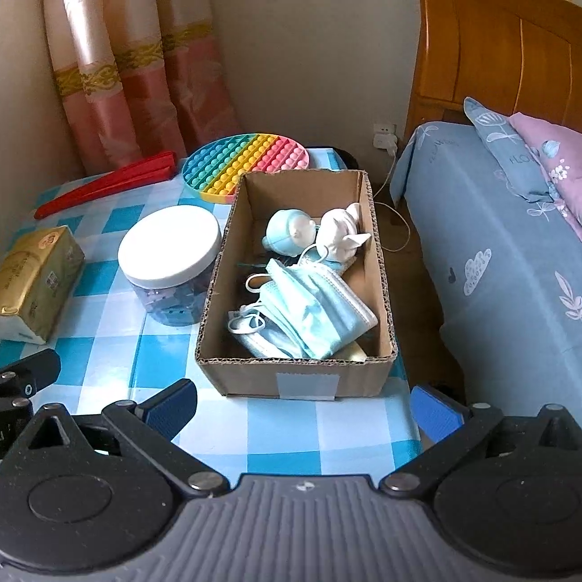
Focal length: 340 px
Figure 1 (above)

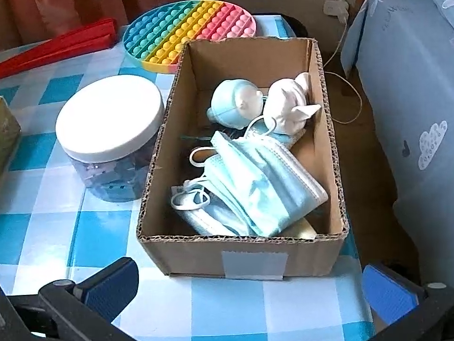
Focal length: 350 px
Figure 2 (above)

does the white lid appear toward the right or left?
Left
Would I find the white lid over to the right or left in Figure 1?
Left
